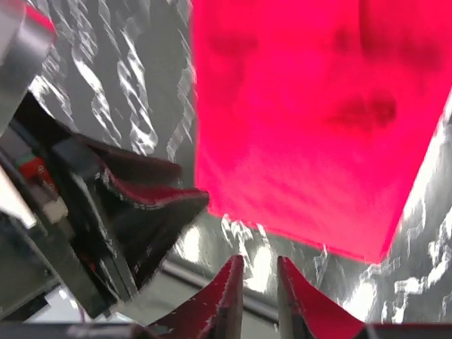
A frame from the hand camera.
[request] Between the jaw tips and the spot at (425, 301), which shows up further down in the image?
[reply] The spot at (425, 301)
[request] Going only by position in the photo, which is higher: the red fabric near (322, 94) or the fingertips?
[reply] The red fabric near (322, 94)
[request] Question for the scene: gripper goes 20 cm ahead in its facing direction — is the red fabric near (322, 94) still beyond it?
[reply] No
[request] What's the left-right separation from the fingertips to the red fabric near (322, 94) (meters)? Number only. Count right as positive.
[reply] 0.043
